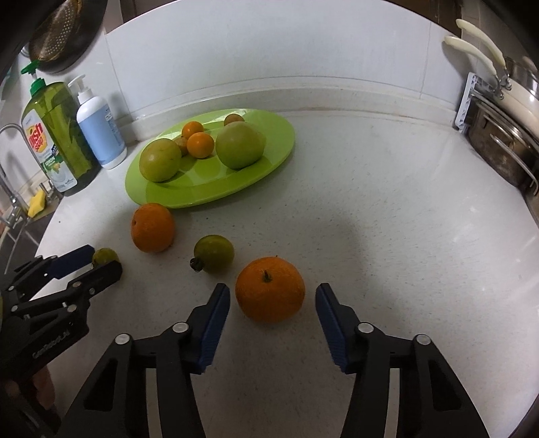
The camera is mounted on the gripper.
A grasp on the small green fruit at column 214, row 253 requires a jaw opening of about 24 mm.
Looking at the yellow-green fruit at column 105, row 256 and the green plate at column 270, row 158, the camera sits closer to the yellow-green fruit.
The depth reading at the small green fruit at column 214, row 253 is 134 mm.
